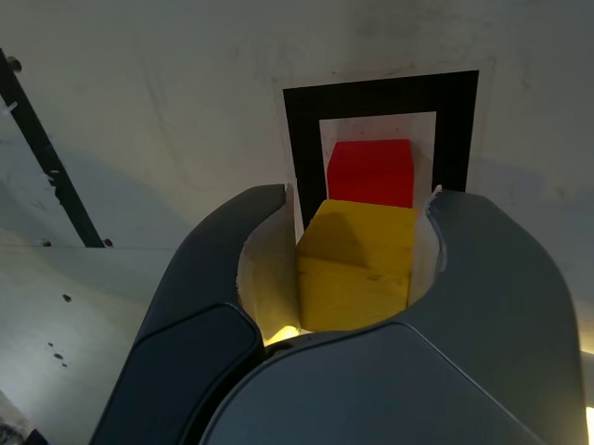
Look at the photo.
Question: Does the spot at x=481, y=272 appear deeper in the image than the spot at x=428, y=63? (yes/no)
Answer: no

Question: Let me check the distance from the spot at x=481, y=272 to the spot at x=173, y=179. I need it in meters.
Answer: 0.211m

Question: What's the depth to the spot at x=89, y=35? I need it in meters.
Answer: 0.202m

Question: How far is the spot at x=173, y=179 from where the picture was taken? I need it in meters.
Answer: 0.243m

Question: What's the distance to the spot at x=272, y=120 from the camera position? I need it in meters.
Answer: 0.207m

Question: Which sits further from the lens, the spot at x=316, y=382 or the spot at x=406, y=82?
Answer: the spot at x=406, y=82

